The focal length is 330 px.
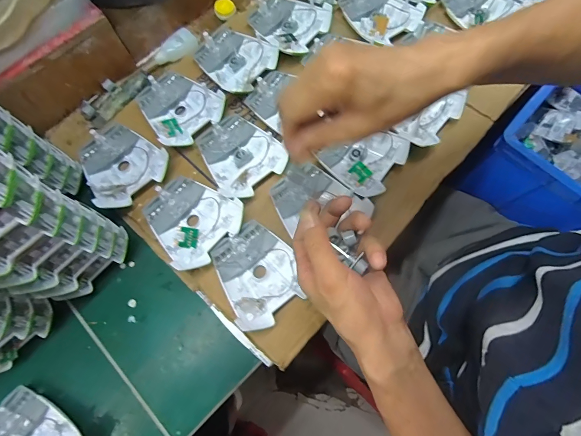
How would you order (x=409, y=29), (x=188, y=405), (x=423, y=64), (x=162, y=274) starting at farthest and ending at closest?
1. (x=409, y=29)
2. (x=162, y=274)
3. (x=188, y=405)
4. (x=423, y=64)

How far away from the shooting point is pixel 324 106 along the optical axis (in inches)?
9.67

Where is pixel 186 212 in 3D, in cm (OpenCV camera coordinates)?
(-12.8, -0.7, 40.3)

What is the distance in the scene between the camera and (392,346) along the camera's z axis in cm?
26.7

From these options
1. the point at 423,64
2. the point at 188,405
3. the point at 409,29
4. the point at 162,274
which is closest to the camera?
the point at 423,64

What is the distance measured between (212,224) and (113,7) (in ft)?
1.049

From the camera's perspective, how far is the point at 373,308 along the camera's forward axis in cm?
26.9

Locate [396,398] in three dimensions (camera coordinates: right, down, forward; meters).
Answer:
(0.087, 0.148, 0.269)

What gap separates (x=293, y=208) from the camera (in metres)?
0.399

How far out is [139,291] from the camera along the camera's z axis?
392 mm

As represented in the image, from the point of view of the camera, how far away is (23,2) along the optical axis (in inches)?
14.36

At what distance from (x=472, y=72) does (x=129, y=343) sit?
426mm

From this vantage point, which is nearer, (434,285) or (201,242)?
(201,242)

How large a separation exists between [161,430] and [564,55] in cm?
51.2

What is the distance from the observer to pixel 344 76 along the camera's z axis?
0.740 feet

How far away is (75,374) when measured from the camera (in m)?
0.364

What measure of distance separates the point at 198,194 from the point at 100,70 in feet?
0.764

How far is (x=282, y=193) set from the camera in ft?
1.328

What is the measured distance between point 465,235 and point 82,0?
2.012 feet

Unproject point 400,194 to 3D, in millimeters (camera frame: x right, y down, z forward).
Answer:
(140, -30, 415)

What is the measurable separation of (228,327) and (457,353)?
0.875 feet

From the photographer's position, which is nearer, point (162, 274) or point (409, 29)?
point (162, 274)

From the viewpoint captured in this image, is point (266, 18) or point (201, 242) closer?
point (201, 242)
